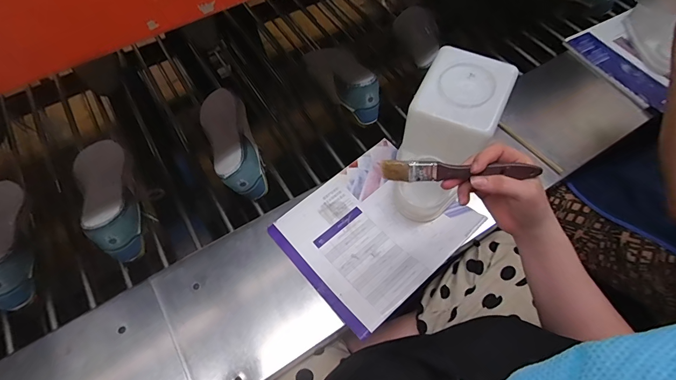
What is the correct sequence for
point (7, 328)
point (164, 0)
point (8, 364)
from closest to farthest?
point (164, 0) → point (8, 364) → point (7, 328)

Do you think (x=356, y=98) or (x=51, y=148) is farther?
(x=51, y=148)

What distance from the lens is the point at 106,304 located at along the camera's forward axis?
560 mm

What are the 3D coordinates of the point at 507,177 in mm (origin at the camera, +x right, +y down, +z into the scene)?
(190, -14, 394)

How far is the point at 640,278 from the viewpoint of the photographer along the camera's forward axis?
2.107 ft

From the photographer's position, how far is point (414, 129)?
58.0 centimetres

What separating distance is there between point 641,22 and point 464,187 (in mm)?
808

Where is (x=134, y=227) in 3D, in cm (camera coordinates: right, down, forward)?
(-33.9, 6.3, 58.8)

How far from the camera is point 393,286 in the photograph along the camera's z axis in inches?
22.00

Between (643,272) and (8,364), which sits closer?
(8,364)

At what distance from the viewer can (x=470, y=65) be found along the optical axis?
55.7 centimetres

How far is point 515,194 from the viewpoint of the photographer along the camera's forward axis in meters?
0.39

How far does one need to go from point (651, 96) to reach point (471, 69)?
1.717 ft

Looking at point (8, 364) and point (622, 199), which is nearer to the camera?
point (8, 364)

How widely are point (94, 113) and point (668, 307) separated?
1.24 m

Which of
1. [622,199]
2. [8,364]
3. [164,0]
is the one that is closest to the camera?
[164,0]

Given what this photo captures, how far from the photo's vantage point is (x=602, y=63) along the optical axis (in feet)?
2.70

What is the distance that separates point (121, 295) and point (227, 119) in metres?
0.35

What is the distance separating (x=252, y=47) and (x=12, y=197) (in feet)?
2.15

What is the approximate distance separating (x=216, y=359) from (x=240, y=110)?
0.46 metres

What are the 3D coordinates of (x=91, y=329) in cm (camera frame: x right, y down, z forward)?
(-38.0, 21.4, 54.2)

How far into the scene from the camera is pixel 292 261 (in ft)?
1.94

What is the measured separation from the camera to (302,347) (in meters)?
0.54
